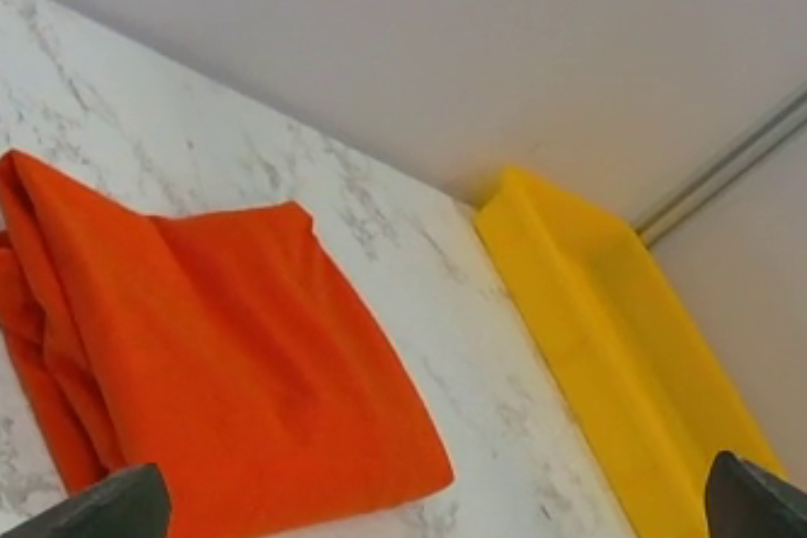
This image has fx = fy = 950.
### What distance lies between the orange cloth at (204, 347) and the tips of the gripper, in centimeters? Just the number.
31.3

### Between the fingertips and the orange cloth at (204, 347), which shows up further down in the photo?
the fingertips

